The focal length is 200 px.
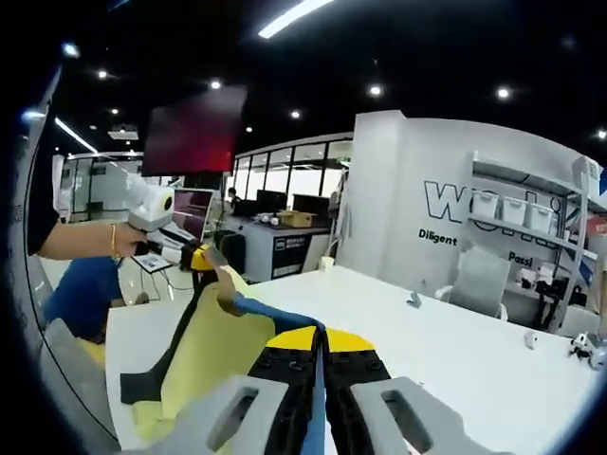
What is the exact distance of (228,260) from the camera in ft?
8.778

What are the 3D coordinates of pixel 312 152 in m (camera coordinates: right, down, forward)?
(-0.002, -1.961, 4.386)

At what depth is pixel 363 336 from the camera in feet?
1.807

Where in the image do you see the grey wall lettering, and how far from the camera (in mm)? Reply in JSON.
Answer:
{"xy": [452, 204], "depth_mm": 2114}

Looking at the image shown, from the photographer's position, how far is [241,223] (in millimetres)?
2805

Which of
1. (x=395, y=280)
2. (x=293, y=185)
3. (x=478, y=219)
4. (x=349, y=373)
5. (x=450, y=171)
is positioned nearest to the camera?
(x=349, y=373)

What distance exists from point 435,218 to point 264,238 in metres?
2.244

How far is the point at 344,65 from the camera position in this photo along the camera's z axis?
183.7 cm

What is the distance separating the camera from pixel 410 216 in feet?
8.280

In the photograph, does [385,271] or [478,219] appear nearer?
[478,219]

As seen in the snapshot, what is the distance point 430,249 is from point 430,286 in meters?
0.502

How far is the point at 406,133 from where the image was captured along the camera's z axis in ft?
8.069

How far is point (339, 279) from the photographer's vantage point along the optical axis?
1014 mm

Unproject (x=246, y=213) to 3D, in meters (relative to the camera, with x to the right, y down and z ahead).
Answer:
(-1.061, -0.365, 3.082)

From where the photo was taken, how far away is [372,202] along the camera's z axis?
8.767 ft

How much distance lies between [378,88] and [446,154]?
1298 millimetres

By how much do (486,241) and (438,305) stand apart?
1860 mm

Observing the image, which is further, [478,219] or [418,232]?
[418,232]
